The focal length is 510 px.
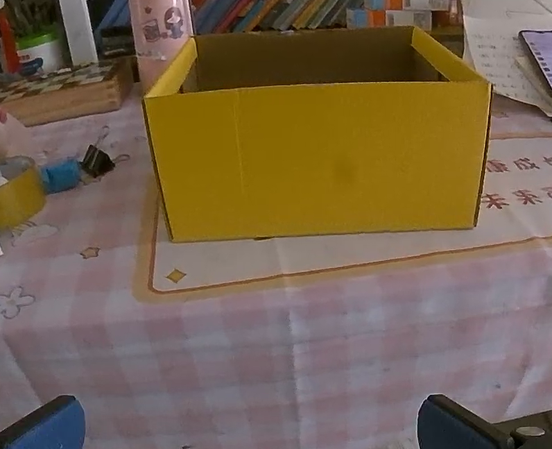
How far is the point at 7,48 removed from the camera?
0.782 metres

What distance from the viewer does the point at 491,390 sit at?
0.404m

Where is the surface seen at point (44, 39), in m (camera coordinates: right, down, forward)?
(-0.413, -0.347, 0.841)

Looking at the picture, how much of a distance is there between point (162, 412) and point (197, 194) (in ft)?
0.553

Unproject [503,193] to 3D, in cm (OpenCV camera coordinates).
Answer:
(20.5, -3.2, 44.0)

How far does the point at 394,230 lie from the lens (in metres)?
0.393

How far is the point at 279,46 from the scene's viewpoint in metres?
0.520

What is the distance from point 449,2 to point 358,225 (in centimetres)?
66.0

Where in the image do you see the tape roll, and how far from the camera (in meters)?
(5, 199), 0.435 meters

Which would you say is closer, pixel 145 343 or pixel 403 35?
pixel 145 343

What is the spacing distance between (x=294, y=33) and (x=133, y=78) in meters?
0.397

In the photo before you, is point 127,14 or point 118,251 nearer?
point 118,251

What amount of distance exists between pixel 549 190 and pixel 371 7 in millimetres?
538

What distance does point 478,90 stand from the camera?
335mm

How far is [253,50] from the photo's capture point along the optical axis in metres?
0.522

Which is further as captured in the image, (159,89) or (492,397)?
(492,397)

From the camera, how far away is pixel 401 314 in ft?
1.127

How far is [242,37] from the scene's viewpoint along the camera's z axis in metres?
0.516

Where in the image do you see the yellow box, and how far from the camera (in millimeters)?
(317, 156), 360 millimeters
